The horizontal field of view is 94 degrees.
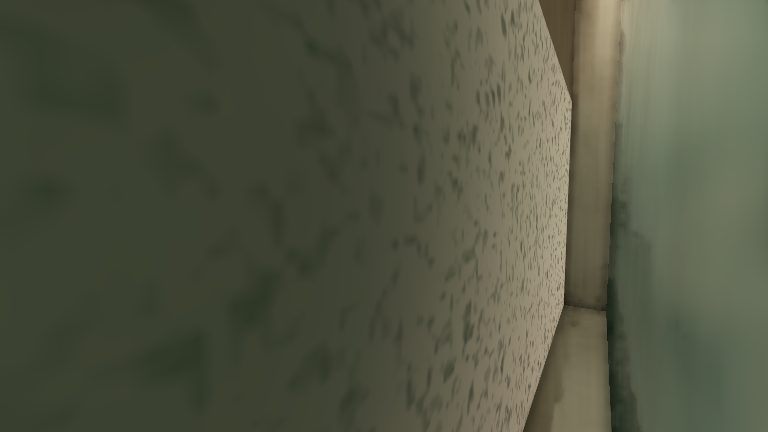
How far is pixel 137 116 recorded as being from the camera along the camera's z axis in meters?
0.13

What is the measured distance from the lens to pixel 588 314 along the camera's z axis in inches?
71.95

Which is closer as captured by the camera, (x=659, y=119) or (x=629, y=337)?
(x=659, y=119)

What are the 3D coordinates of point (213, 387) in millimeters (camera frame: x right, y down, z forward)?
(-79, 80, 166)

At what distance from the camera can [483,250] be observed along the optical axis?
1.798 feet

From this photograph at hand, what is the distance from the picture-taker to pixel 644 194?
0.47m

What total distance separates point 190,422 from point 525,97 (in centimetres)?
82.4

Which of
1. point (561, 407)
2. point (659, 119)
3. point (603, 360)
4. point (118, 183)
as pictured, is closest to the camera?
point (118, 183)

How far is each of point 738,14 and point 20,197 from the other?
0.29 metres

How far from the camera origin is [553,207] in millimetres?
1351

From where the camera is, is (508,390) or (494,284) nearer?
(494,284)

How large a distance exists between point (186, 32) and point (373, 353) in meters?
0.24

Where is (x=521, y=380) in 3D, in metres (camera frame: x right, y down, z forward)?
(0.343, 0.410, 0.892)

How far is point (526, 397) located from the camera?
973 mm

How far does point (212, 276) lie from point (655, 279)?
0.40 m

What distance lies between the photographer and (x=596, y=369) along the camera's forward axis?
1.27 metres

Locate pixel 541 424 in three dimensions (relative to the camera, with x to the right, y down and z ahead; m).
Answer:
(0.427, 0.565, 0.969)

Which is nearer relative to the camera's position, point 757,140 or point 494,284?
point 757,140

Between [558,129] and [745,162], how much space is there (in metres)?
1.39

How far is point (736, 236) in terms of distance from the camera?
151 mm

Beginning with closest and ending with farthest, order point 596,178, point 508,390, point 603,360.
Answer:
point 508,390 → point 603,360 → point 596,178

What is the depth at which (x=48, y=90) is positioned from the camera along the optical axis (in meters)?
0.11

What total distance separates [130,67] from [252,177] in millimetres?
66
